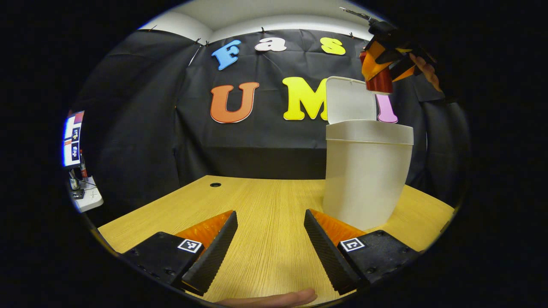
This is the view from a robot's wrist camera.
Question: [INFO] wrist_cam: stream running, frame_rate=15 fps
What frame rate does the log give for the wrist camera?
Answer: The log gives a frame rate of 15 fps.

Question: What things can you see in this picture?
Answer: White bin, wooden table, colourful letters, black curtain, gripper jaws, part of a screen

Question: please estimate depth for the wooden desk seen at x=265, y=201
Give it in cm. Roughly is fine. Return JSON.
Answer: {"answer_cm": 43}

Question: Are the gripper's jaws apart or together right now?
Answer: Apart, it's open

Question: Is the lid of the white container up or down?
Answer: The lid is up, so the container is open.

